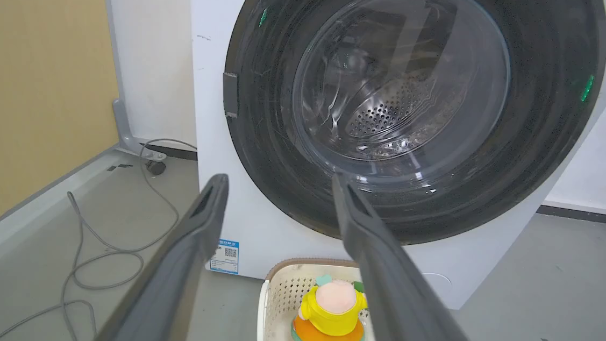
The perforated drum near <390, 113> is how far from the camera (centimeters)? Just the number. -> 45.0
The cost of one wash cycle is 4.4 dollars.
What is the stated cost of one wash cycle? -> The stated cost of one wash cycle is 4.4 dollars.
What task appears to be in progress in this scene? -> Possibly handling items from a basket
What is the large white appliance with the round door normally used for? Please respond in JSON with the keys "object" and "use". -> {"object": "washing machine", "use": "washing clothes and other laundry"}
Which is closer to the camera if you compare the surface at <215, 161> and the surface at <144, 101>? -> surface at <215, 161>
Straight-line distance, the perforated drum near <390, 113> to the surface at <482, 109> (centimeters)? Just the number. -> 13.5
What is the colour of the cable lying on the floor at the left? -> Grey
